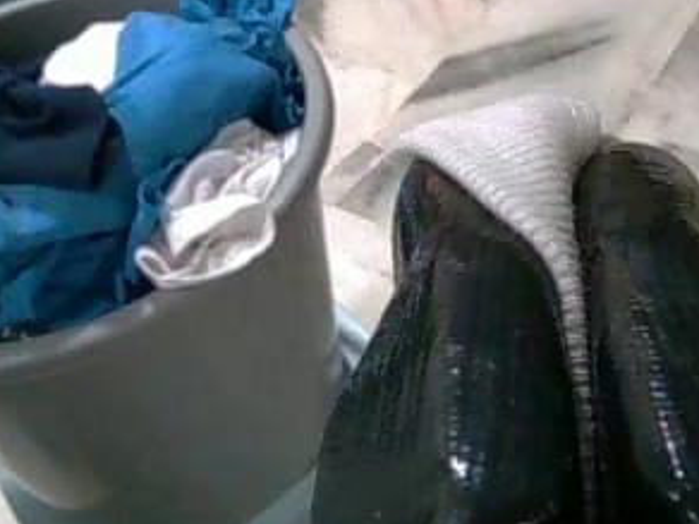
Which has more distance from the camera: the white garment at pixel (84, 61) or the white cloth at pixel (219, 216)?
white garment
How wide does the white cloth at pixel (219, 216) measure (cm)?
5.7
